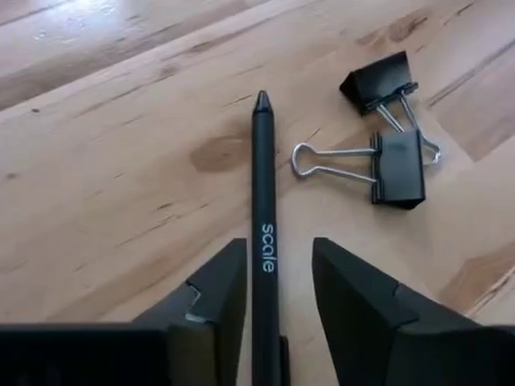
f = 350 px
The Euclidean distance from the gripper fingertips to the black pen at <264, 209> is 35 millimetres.
